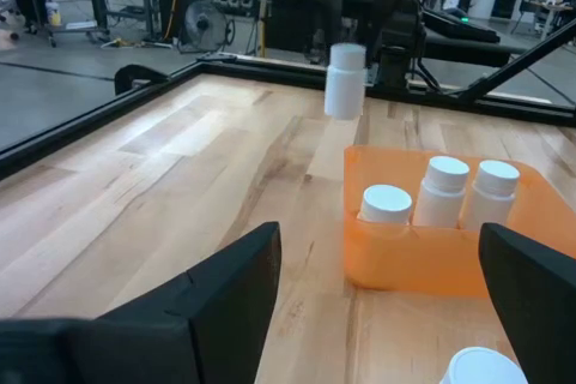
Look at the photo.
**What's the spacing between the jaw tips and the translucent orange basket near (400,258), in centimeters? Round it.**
I estimate 18 centimeters.

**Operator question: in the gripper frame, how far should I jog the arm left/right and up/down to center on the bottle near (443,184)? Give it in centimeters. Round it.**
The gripper should go 7 centimeters right and 7 centimeters down.

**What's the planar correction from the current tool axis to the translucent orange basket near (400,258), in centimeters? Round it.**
Go 3 centimeters right and 10 centimeters down.

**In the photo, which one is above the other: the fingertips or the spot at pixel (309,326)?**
In the photo, the fingertips are above the spot at pixel (309,326).

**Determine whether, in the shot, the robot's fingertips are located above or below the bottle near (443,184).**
The robot's fingertips appear below the bottle near (443,184) in the shot.

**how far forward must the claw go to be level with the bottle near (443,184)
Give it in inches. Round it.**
Roughly 8 inches.

